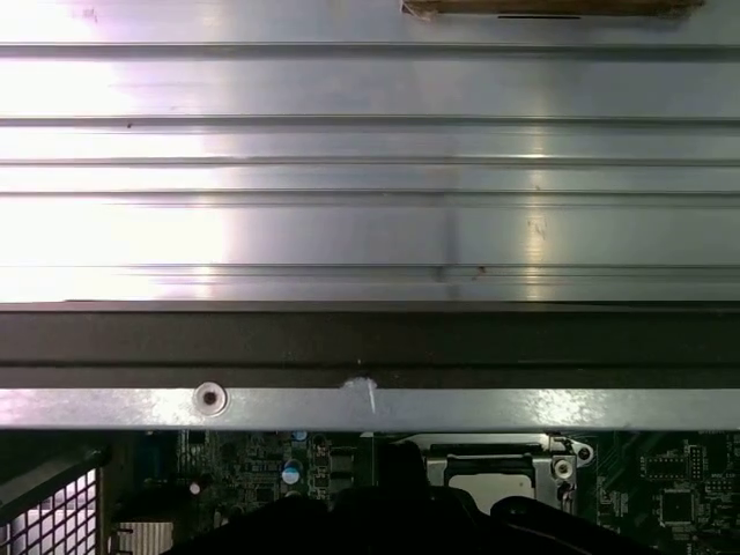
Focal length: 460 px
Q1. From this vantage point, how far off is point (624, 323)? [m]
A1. 0.069m.

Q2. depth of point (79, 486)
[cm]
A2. 16.7cm or so.

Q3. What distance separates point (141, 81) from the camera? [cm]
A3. 24.6cm, roughly.

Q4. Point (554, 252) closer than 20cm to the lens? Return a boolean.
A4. False

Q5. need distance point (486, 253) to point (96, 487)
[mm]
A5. 210mm or so.

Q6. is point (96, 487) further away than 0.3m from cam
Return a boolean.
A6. False

